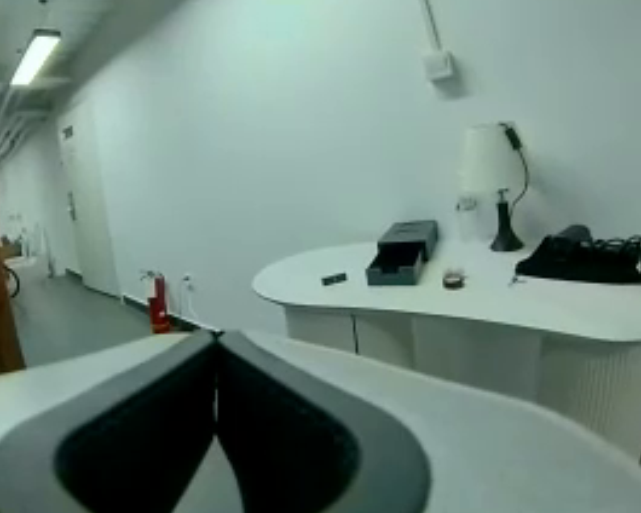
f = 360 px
Checking: how far is the spot at (110, 306) from my camera right now? Answer in centimeters. A rough figure will do. Answer: 325 centimetres
Checking: how far is the spot at (301, 15) from my camera right now? Answer in centimeters. A rough figure will do. Answer: 135 centimetres
Checking: how far is the spot at (412, 95) from my camera right now? Answer in centimeters. A rough figure will do. Answer: 123 centimetres
Checking: how far is the spot at (489, 156) from my camera right now? Answer in centimeters. A rough figure will do. Answer: 99 centimetres
